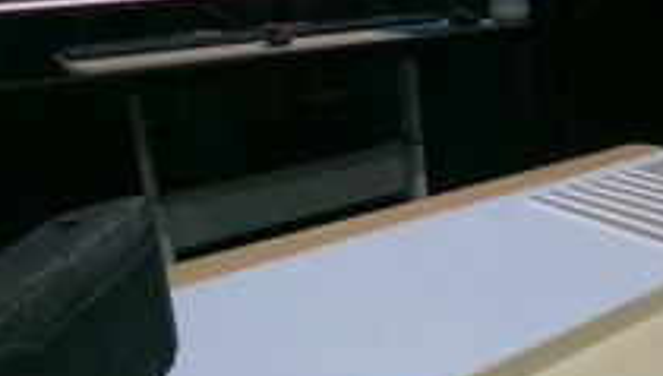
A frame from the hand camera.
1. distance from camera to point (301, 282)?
0.47 meters
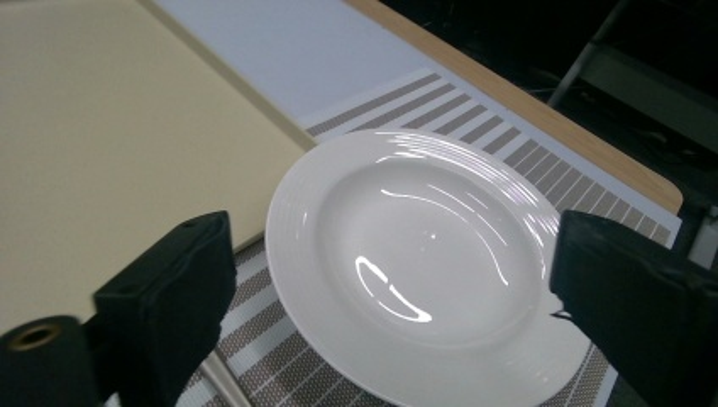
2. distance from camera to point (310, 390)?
0.20 meters
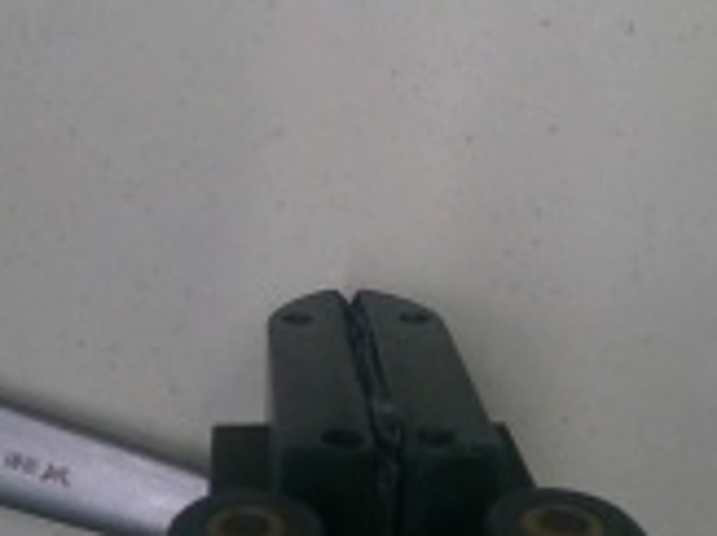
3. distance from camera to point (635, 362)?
0.11 meters
